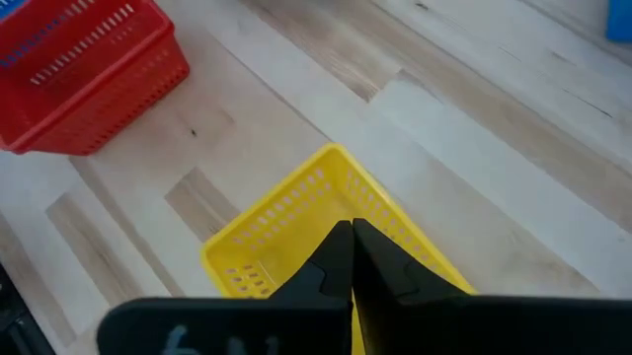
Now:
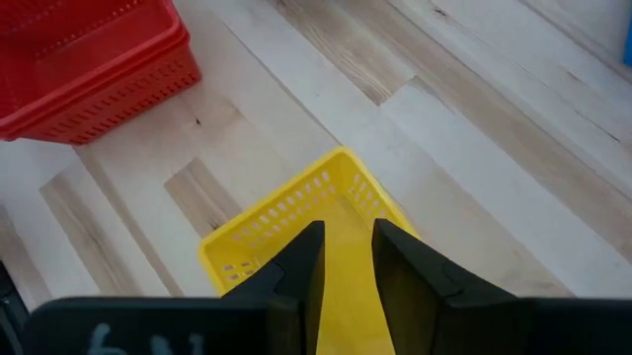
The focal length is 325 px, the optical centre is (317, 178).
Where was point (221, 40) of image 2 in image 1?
[210, 52]
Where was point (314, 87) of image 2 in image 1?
[303, 89]
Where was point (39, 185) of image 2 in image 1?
[45, 206]
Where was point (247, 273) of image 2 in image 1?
[253, 275]
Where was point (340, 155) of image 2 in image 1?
[331, 151]
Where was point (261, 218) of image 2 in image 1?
[259, 219]
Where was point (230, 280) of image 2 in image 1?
[234, 284]
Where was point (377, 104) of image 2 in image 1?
[366, 99]
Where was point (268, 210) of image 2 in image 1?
[265, 211]
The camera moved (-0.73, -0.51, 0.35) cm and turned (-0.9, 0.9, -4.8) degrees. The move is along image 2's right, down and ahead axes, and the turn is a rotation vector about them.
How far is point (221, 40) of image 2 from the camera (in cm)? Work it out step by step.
In image 1: (210, 52)
Lens distortion: small
With the camera's turn undone = (210, 52) rotated by (0.9, -0.9, 4.8) degrees = (215, 37)
Shift in x = 215 - 221 = -6 px, too small to triangulate
Depth: about 30.3 cm
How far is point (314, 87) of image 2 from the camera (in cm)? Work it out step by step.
In image 1: (303, 89)
Lens distortion: small
With the camera's turn undone = (303, 89) rotated by (0.9, -0.9, 4.8) degrees = (306, 82)
Shift in x = 306 - 314 = -8 px, too small to triangulate
Depth: about 28.0 cm
